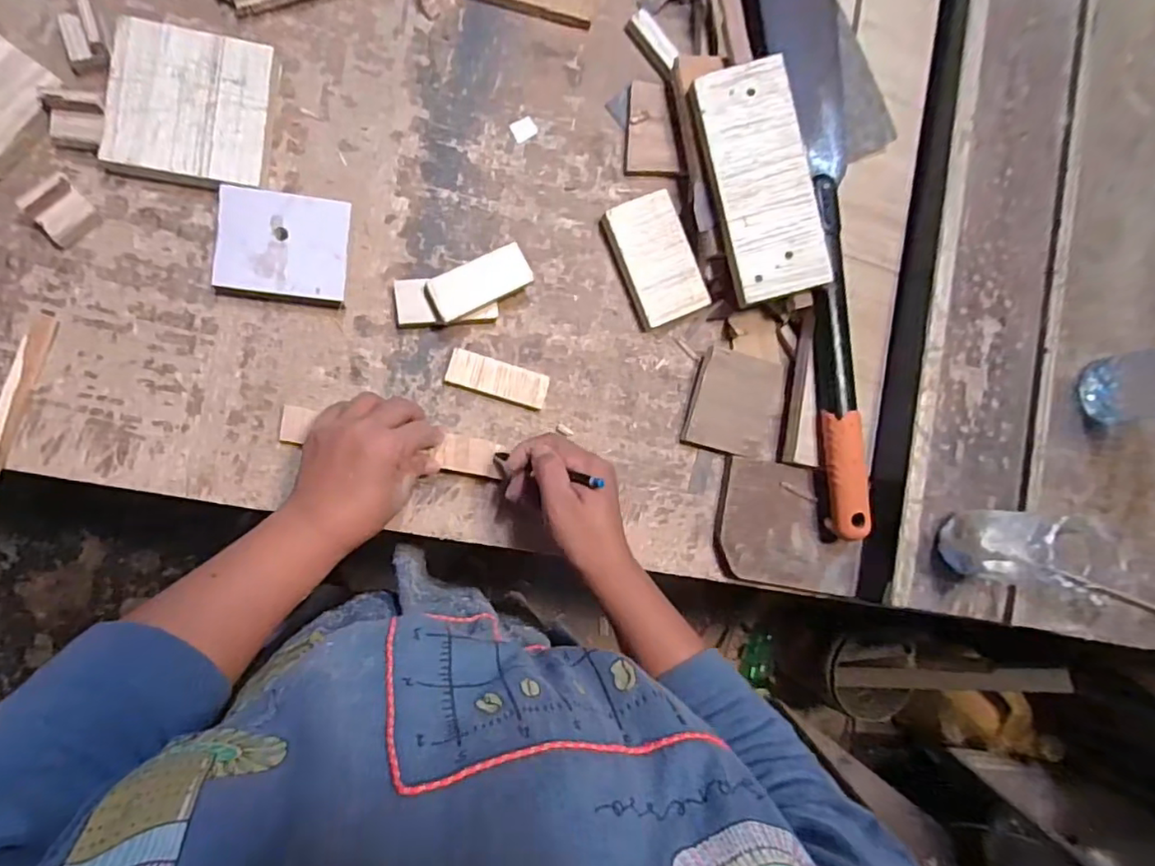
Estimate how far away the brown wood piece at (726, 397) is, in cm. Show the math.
Edge pixels: (750, 355), (725, 454)
Actual size ≈ 9.3 cm
Size in pixels = √((750 − 725)² + (454 − 355)²) = 102 px
Focal length ≈ 580 px
Depth = focal length × actual size / size in pixels = 580 × 9.3 / 102 = 52.9 cm
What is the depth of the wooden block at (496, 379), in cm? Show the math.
Edge pixels: (448, 364), (547, 394)
Actual size ≈ 8.9 cm
Size in pixels = √((547 − 448)² + (394 − 364)²) = 103 px
Depth = focal length × actual size / size in pixels = 580 × 8.9 / 103 = 50.1 cm
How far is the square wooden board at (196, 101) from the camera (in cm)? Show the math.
Edge pixels: (105, 92), (268, 115)
Actual size ≈ 13.0 cm
Size in pixels = √((268 − 105)² + (115 − 92)²) = 165 px
Depth = focal length × actual size / size in pixels = 580 × 13.0 / 165 = 45.7 cm
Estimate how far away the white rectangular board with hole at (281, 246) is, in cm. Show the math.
Edge pixels: (215, 236), (348, 255)
Actual size ≈ 10.8 cm
Size in pixels = √((348 − 215)² + (255 − 236)²) = 134 px
Depth = focal length × actual size / size in pixels = 580 × 10.8 / 134 = 46.7 cm
